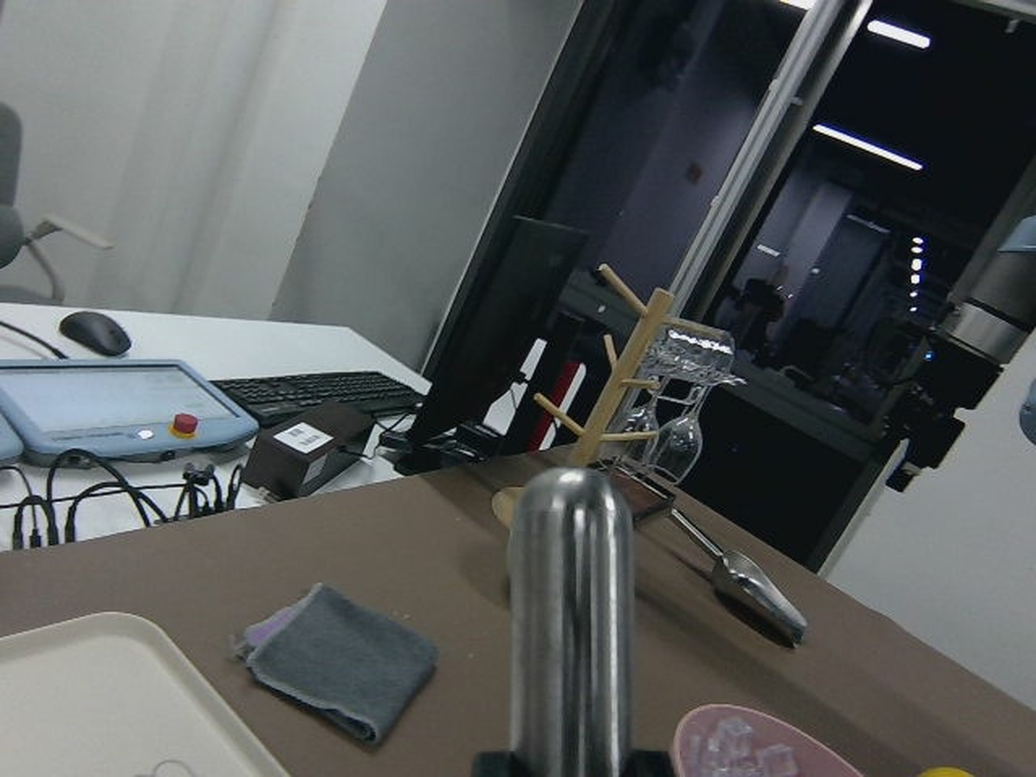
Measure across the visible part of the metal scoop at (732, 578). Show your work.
True span ≈ 6.1 cm
Edge pixels: (722, 595), (746, 559)
Apparent span = √((746 - 722)² + (595 - 559)²) = 43 px
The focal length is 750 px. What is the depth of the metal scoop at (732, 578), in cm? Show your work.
Distance from the camera = focal length · true span / apparent span = 750 · 6.1 / 43 = 106.4 cm
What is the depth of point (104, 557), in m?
0.58
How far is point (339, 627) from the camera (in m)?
0.61
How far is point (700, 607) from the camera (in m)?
0.95
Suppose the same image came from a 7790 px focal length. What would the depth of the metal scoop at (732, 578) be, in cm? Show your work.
Distance from the camera = focal length · true span / apparent span = 7790 · 6.1 / 43 = 1105.1 cm
